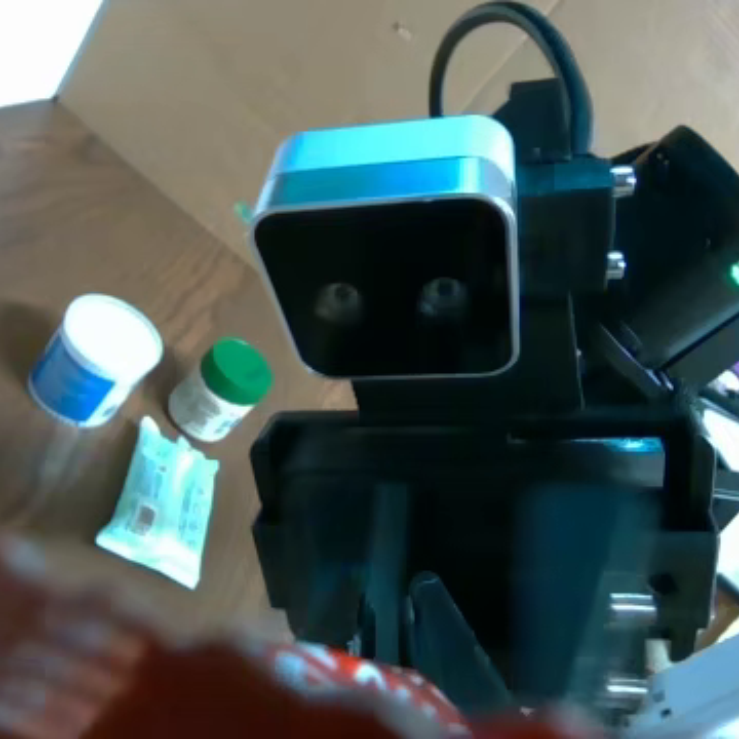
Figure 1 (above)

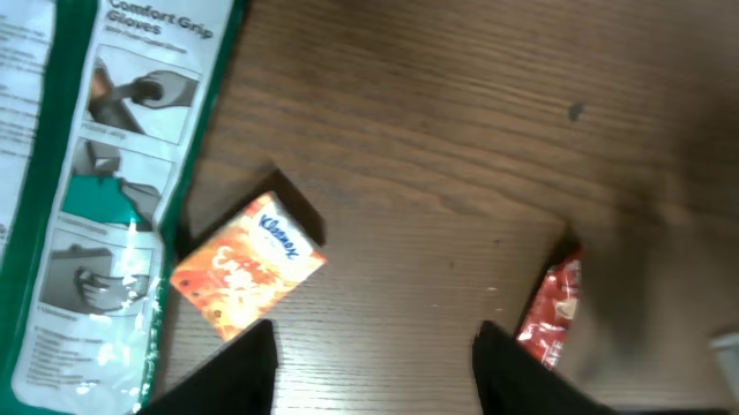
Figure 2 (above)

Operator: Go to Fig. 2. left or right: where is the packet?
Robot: Left.
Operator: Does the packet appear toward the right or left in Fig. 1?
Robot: Left.
